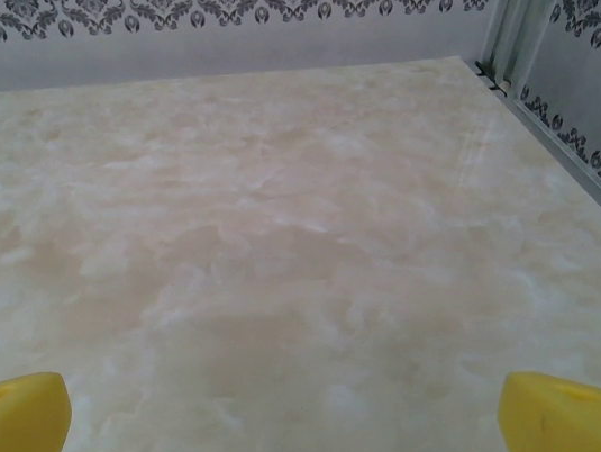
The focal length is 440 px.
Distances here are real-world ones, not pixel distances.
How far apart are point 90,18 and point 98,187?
17.4cm

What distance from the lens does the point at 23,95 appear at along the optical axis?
381 millimetres

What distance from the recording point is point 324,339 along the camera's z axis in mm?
217

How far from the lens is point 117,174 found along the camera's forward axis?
302 millimetres

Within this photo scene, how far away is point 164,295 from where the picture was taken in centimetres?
23.1

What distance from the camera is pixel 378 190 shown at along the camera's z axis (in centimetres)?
29.9

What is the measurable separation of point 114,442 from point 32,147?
0.24 meters

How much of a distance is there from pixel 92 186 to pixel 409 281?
0.21m

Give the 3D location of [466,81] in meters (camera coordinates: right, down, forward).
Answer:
(0.156, -0.136, 0.419)

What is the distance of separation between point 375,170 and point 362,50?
0.579ft

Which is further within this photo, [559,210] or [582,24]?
[582,24]

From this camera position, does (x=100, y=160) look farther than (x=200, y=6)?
No

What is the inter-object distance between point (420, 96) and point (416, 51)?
0.261 feet

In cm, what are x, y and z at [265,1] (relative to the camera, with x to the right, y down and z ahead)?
(-3.1, -19.7, 38.7)

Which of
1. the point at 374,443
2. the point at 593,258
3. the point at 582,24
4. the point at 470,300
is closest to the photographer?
the point at 374,443

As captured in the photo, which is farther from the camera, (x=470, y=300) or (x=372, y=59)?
(x=372, y=59)

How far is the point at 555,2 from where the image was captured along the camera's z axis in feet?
1.28

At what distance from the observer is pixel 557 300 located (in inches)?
9.39

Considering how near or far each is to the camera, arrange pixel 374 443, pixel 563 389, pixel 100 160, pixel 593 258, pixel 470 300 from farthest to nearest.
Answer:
pixel 100 160 > pixel 593 258 > pixel 470 300 > pixel 374 443 > pixel 563 389

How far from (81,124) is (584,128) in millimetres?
413

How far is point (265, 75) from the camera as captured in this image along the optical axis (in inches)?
16.46

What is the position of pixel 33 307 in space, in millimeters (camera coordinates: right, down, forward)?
(-139, 42, 222)

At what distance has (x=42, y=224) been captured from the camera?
265mm
